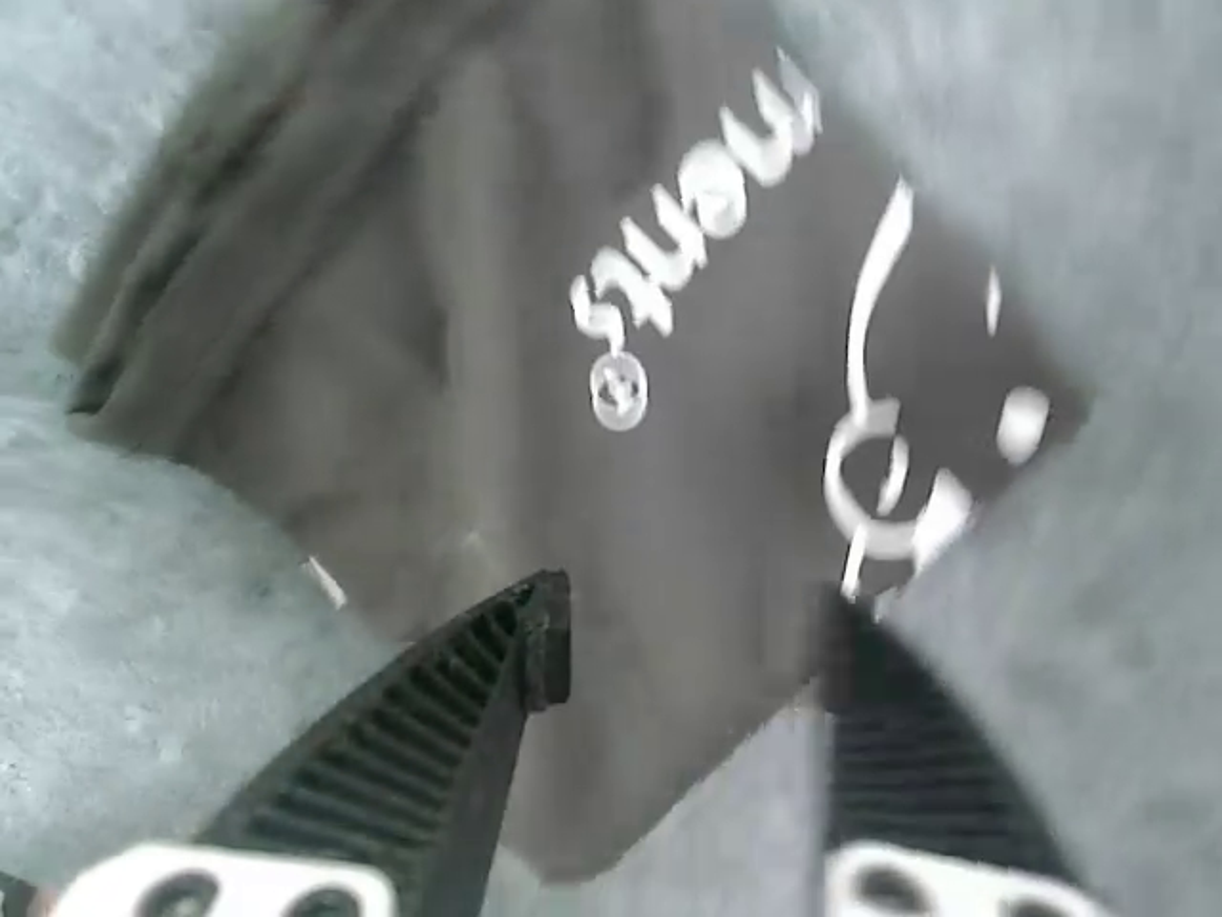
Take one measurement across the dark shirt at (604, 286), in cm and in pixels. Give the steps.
True size ≈ 15.5 cm
Endpoints: (319, 561), (816, 83)
Apparent size = √((816 − 319)² + (561 − 83)²) = 690 px
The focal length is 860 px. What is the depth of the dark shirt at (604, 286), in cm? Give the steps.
Distance = focal length × true size / apparent size = 860 × 15.5 / 690 = 19.3 cm
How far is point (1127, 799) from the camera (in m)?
0.212
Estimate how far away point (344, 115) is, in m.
0.183
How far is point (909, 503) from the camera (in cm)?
19.8
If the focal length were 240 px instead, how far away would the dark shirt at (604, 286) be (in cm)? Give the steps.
Distance = focal length × true size / apparent size = 240 × 15.5 / 690 = 5.4 cm
